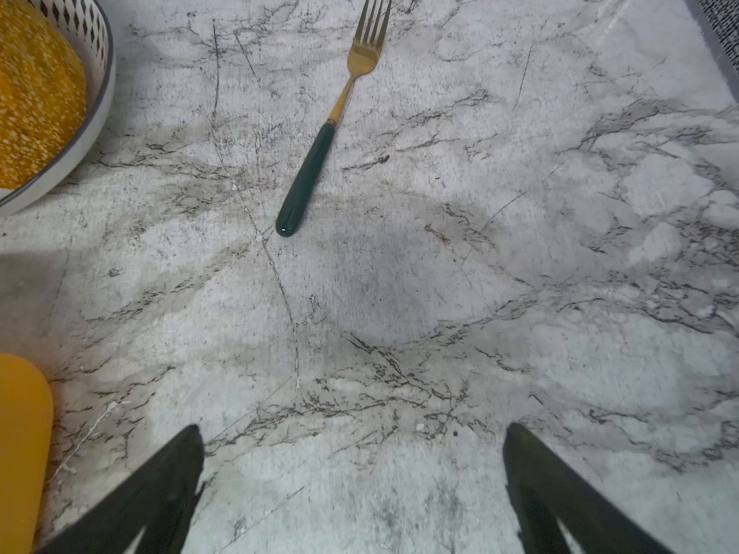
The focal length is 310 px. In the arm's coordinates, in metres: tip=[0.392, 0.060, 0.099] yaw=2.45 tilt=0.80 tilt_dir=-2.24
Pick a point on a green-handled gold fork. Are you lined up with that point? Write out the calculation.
Green-handled gold fork: pixel (363, 56)
Where the gripper would land, going straight down: (360, 417)
Offset right in the picture ≈ 0.002 m
Offset up in the picture ≈ 0.251 m
Picture right, in the arm's axes = (cos(yaw), sin(yaw)) = (cos(2.45), sin(2.45)) = (-0.770, 0.638)
Picture up, in the arm's axes = (-sin(yaw), cos(yaw)) = (-0.638, -0.770)
Move = offset right × picture right + offset up × picture up = 0.002 × (-0.770, 0.638) + 0.251 × (-0.638, -0.770) = (-0.162, -0.192) m
New position = tip + move = (0.392, 0.060) + (-0.162, -0.192) = (0.230, -0.132) m
Length of the move = √((-0.162)² + (-0.192)²) = 0.251 m
Lined up (within 0.02 m)? 0.251 ≥ 0.02, so no
